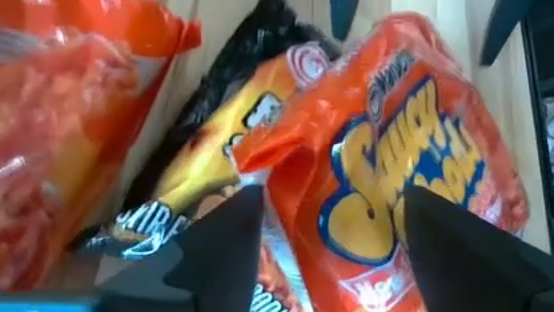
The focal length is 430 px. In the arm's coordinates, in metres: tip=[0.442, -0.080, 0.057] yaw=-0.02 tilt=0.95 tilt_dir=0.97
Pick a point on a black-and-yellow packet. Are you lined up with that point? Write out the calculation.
Black-and-yellow packet: pixel (220, 148)
Where the gripper would land if lowered vertically: (336, 207)
Offset right in the picture ~ -0.022 m
Offset up in the picture ~ 0.018 m
Picture right, in the arm's axes = (cos(yaw), sin(yaw)) = (cos(-0.02), sin(-0.02)) = (1.000, -0.020)
Picture up, in the arm's axes = (-sin(yaw), cos(yaw)) = (0.020, 1.000)
Move = offset right * picture right + offset up * picture up = -0.022 * (1.000, -0.020) + 0.018 * (0.020, 1.000) = (-0.022, 0.018) m
Goal = tip + move = (0.442, -0.080) + (-0.022, 0.018) = (0.420, -0.062) m
Distance to move = sqrt((-0.022)**2 + 0.018**2) = 0.028 m
Lined up (within 0.02 m)? 0.028 >= 0.02, so no
